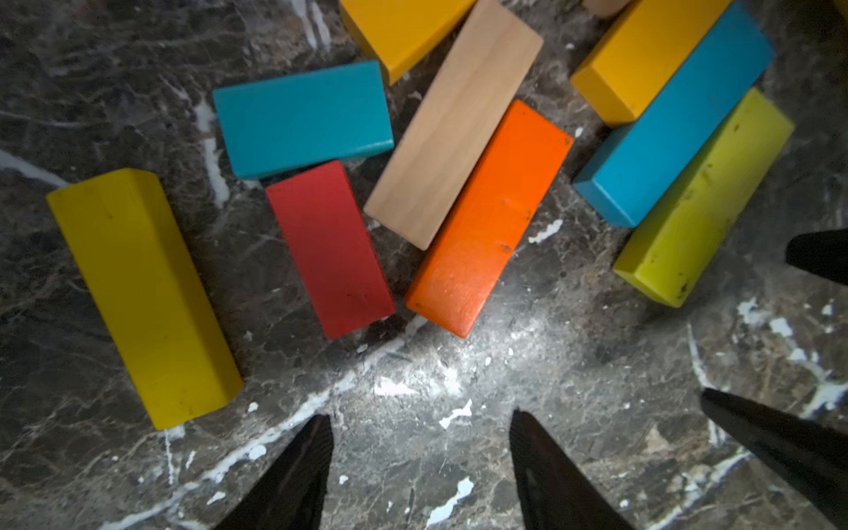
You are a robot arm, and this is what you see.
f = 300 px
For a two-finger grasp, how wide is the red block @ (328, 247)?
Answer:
1.2 in.
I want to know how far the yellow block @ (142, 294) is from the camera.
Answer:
4.3 in.
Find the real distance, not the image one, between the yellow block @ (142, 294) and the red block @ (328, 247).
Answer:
2.7 in.
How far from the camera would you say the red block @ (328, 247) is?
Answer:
4.6 in.
